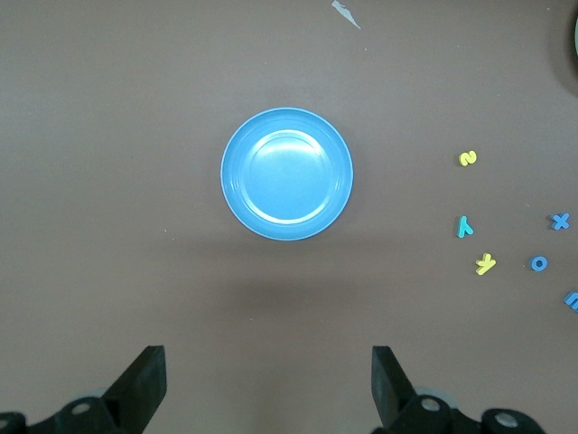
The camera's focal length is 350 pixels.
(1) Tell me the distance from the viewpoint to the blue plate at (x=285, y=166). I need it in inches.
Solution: roughly 21.2 in
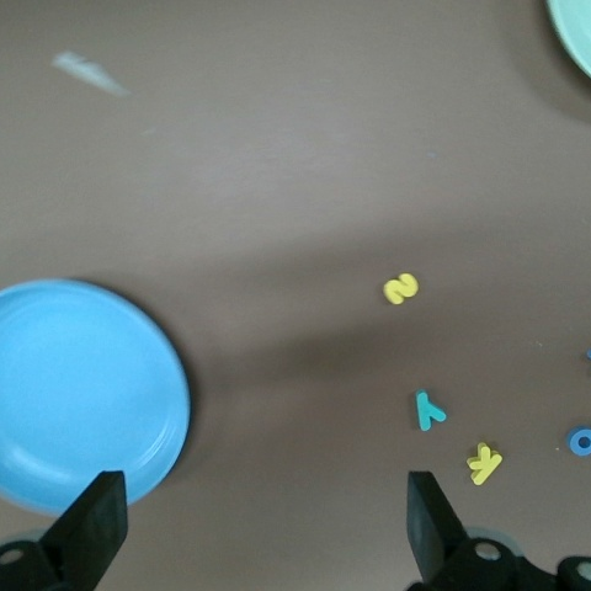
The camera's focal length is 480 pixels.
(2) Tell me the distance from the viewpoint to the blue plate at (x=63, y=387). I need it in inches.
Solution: roughly 15.4 in
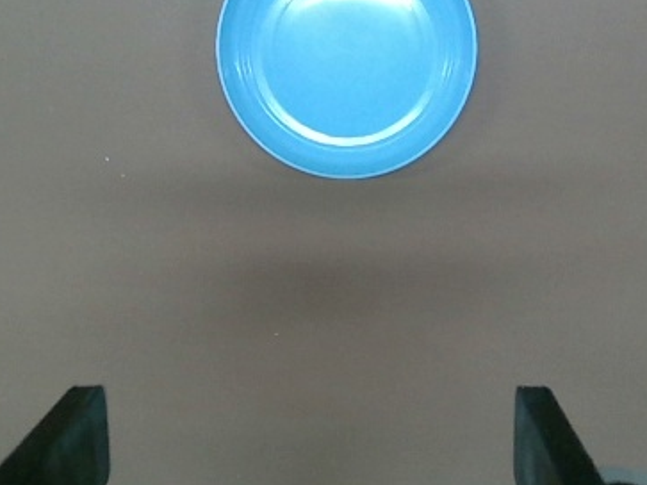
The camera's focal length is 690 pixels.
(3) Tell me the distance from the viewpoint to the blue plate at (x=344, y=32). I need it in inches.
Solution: roughly 21.2 in
